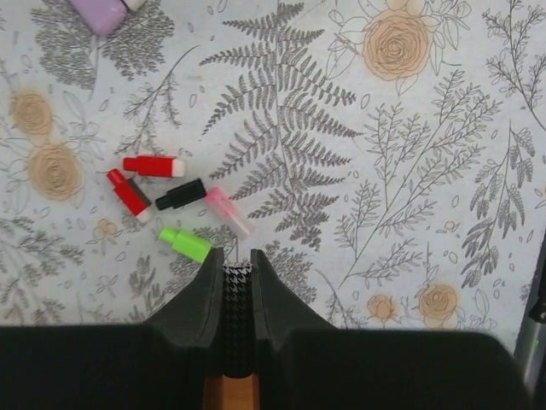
### Is the spot at (297, 287) out past 16 centimeters from the camera? Return a boolean.
true

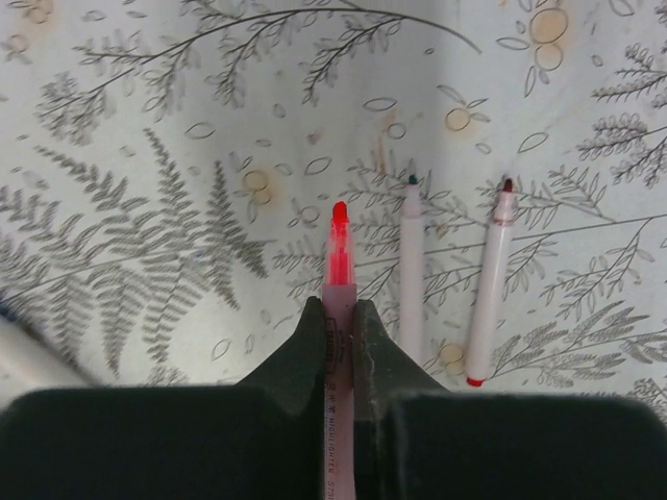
### Is the spot at (549, 73) out past 8.6 centimeters from the camera? Return a boolean.
true

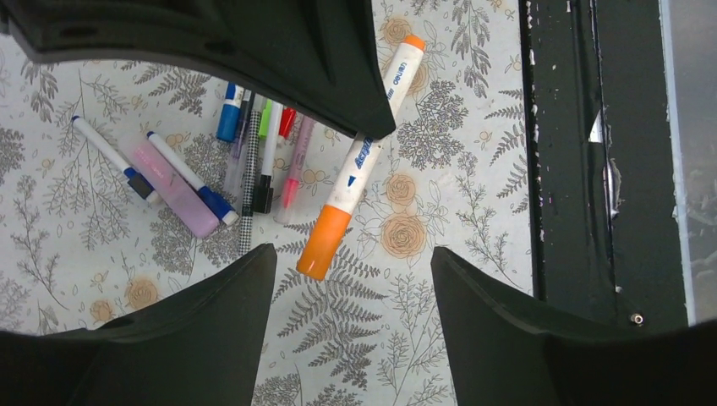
### Is the spot at (477, 158) out past 50 centimeters from the camera? Return a boolean.
false

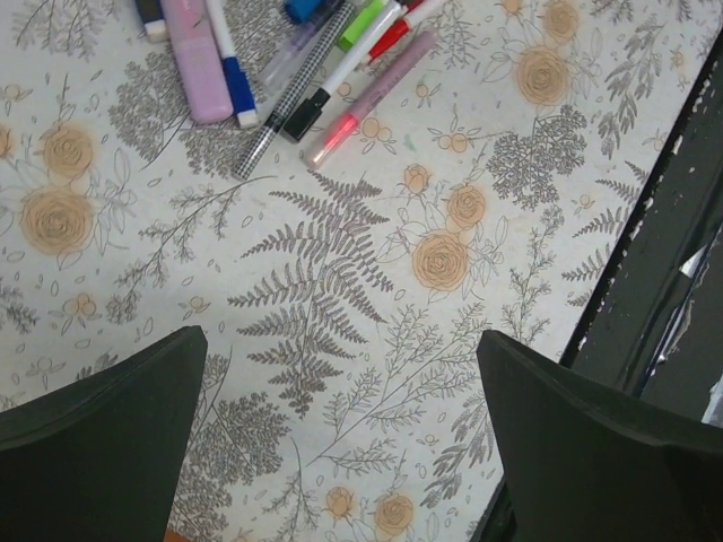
### Is the spot at (139, 270) out past 67 centimeters from the camera? Return a boolean.
false

